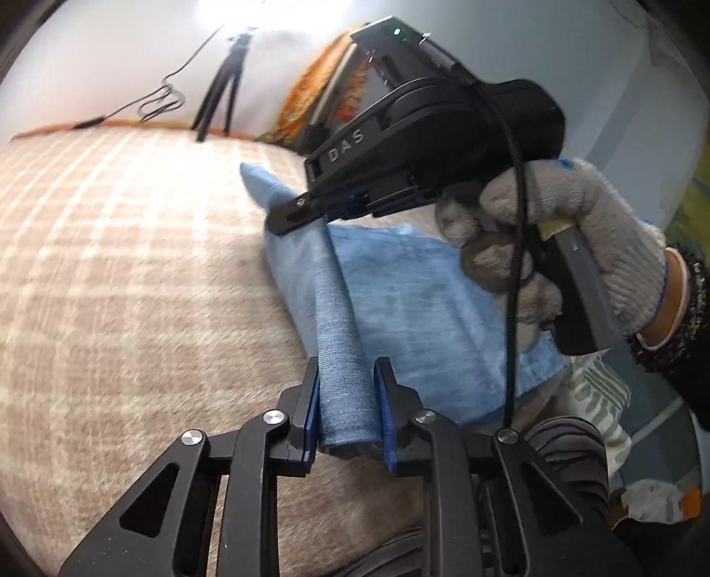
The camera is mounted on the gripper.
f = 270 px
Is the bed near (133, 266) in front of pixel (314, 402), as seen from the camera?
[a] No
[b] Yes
a
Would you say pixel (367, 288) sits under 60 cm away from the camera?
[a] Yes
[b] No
a
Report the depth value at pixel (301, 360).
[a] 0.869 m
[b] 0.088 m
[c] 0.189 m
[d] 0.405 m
c
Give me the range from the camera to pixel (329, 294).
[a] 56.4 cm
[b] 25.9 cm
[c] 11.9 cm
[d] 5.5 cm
c
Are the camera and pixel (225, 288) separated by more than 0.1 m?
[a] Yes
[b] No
a
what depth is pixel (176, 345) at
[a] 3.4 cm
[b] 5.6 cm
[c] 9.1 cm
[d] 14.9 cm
d
